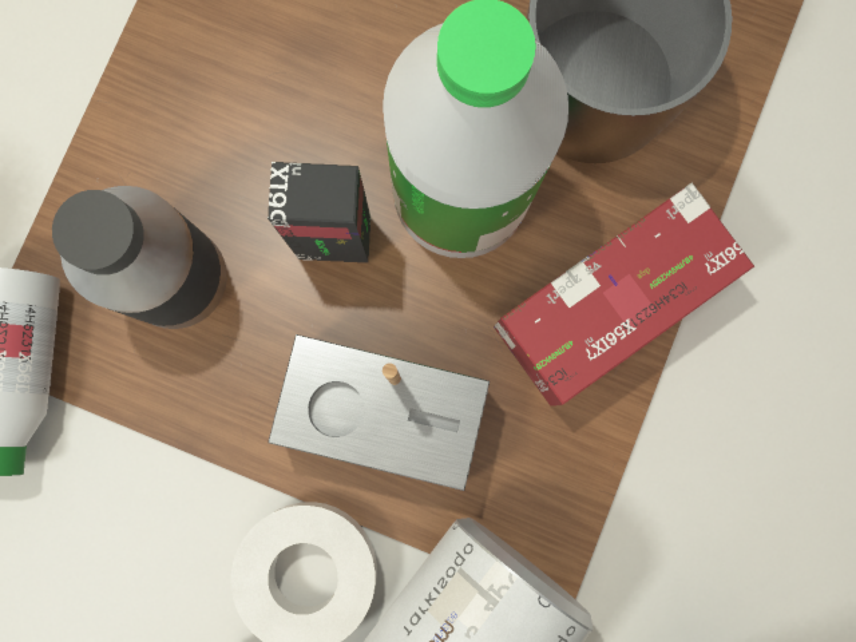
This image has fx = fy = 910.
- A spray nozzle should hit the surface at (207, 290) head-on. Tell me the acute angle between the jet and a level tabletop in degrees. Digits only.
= 0
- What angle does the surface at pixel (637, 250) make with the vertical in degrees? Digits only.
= 90
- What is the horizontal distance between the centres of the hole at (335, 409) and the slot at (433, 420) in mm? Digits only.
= 43
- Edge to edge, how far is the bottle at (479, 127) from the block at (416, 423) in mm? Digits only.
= 58
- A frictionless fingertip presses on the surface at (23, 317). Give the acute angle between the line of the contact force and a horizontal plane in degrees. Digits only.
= 46
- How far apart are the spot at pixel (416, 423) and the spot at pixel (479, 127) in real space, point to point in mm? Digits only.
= 146
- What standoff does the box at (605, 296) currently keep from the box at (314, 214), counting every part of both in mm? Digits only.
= 69
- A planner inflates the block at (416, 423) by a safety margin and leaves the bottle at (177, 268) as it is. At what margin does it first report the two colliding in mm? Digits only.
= 48
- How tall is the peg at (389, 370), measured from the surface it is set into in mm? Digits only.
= 65
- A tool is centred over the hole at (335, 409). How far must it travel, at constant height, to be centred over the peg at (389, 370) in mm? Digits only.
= 29
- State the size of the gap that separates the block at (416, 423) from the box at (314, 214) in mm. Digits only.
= 41
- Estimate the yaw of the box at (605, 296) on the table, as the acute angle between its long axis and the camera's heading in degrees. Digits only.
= 51
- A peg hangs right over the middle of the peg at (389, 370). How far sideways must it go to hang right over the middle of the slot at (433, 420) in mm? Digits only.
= 25
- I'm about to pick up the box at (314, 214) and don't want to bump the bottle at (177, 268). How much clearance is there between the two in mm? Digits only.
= 36
